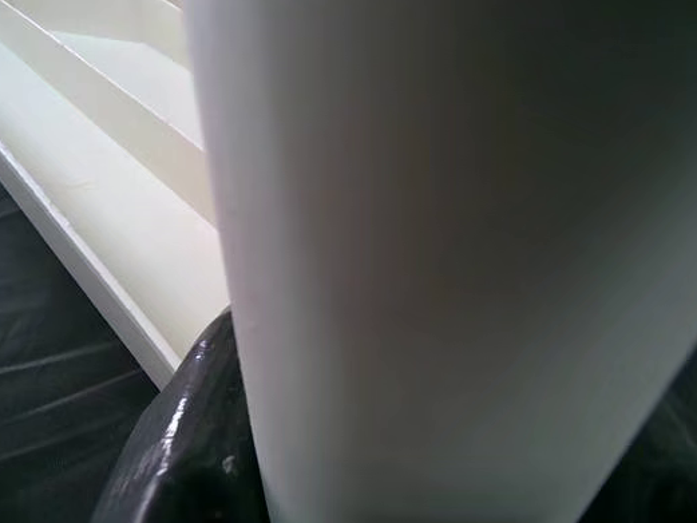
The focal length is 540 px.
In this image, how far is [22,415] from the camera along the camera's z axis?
147 mm

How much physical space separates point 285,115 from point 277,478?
0.129 feet

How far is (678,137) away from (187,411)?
0.055 metres

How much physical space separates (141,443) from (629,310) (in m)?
0.054

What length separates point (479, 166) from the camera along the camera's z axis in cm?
4.4

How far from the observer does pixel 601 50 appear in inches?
1.56

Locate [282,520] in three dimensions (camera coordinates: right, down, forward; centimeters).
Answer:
(-0.8, 3.0, 6.3)

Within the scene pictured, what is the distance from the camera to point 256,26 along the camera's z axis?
47mm

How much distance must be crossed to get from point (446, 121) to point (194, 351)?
1.77 inches

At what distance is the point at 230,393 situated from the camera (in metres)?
0.063

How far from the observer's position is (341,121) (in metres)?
0.046

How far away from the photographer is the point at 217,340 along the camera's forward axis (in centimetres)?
7.0

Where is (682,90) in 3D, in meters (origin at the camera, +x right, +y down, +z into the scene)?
(0.026, -0.013, 0.042)

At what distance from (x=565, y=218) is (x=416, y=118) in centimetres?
1.6

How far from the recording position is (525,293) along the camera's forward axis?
0.050 meters

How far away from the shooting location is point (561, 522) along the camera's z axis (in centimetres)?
6.1

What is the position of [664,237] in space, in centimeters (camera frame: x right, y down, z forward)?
(2.9, -0.2, 5.0)

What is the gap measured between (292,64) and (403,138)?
0.46 inches
